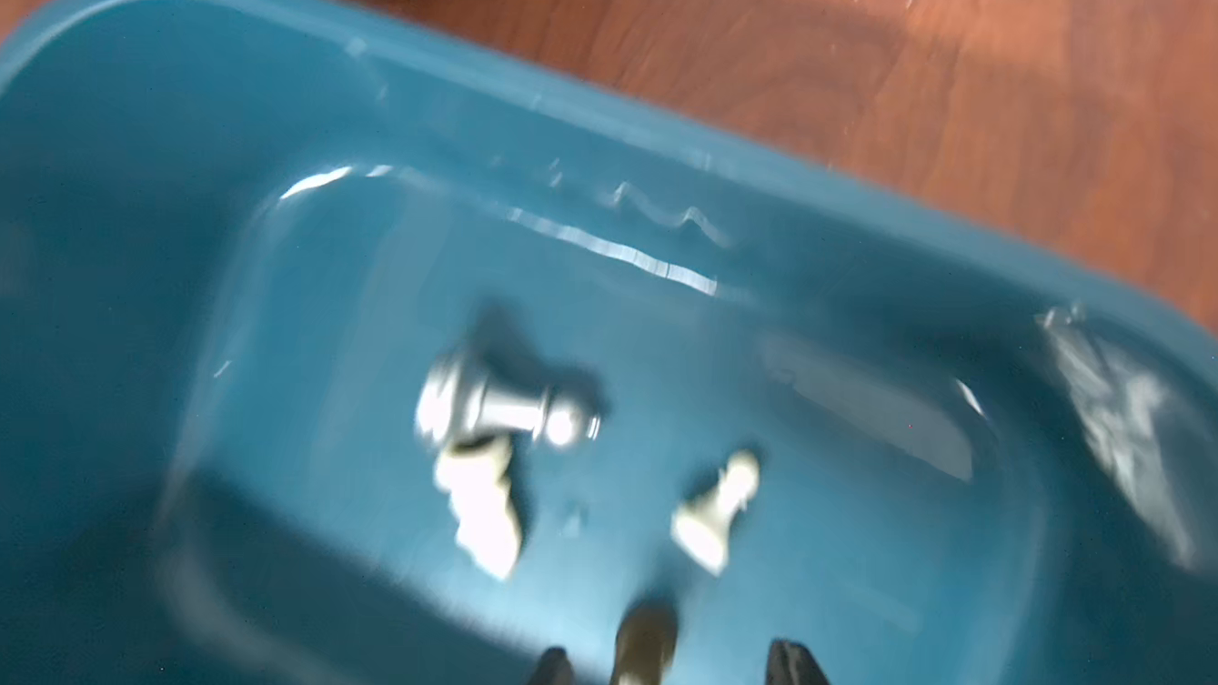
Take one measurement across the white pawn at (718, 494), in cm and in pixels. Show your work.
Physical span: about 2.8 cm
Opposite edges: (692, 556), (737, 451)
Span in pixels = sqrt((737 - 692)^2 + (556 - 451)^2) = 114 px
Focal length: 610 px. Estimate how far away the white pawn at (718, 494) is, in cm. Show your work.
Distance from the camera = focal length * physical span / span in pixels = 610 * 2.8 / 114 = 15.0 cm
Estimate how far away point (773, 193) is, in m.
0.10
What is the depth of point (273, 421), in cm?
17.2
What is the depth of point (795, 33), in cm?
16.1
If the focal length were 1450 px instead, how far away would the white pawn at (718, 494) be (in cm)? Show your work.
Distance from the camera = focal length * physical span / span in pixels = 1450 * 2.8 / 114 = 35.6 cm
